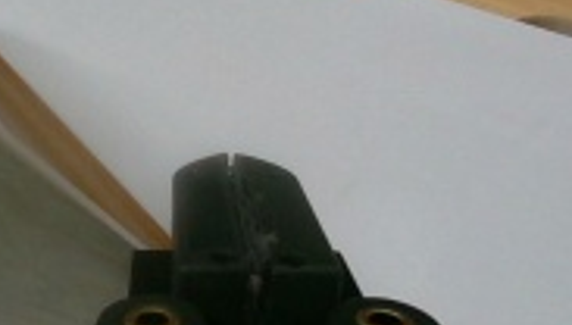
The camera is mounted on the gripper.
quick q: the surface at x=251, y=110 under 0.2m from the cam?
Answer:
no
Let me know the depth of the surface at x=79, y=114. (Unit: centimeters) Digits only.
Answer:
28
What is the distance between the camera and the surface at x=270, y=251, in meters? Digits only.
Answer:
0.08
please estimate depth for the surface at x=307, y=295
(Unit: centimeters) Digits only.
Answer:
8
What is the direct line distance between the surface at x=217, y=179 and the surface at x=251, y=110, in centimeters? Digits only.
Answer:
18
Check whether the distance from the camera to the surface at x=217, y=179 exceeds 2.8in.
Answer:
yes
